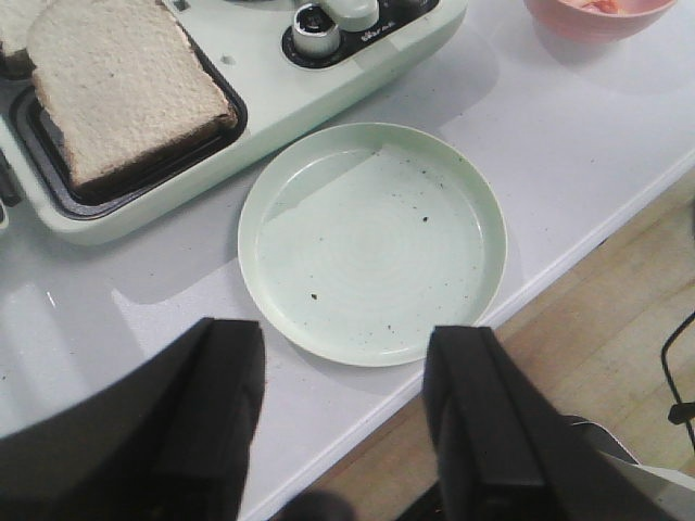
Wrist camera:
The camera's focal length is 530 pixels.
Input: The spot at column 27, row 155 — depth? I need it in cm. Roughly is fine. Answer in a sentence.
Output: In this image, the depth of the spot at column 27, row 155 is roughly 35 centimetres.
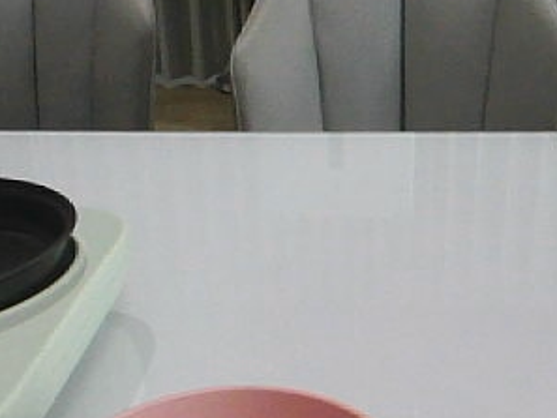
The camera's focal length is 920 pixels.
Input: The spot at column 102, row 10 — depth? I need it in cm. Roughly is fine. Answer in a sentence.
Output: In this image, the depth of the spot at column 102, row 10 is roughly 158 centimetres.
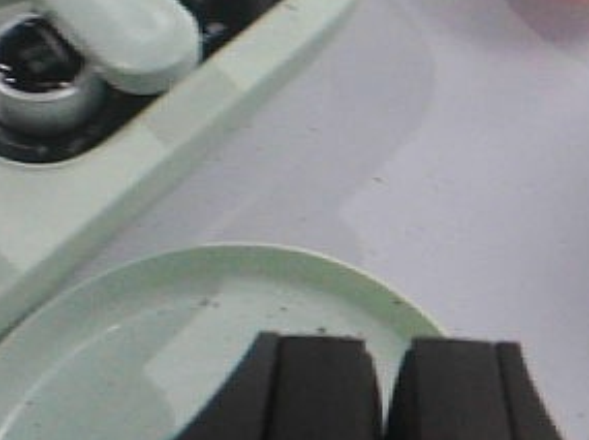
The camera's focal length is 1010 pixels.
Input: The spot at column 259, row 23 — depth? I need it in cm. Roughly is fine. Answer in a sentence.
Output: In this image, the depth of the spot at column 259, row 23 is roughly 35 centimetres.
